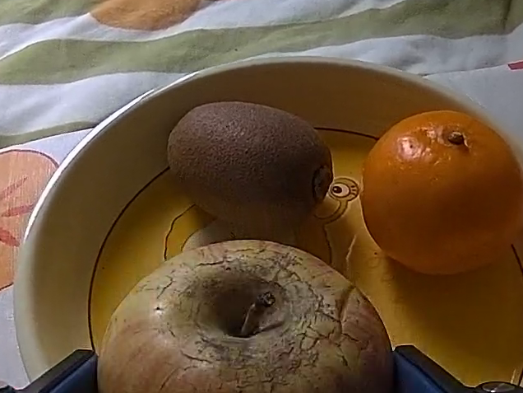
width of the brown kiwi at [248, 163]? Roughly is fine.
6 centimetres
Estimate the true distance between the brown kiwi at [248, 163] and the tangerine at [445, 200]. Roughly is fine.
7 centimetres
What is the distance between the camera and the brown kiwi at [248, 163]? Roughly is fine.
22 centimetres
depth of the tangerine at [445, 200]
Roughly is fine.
19 centimetres
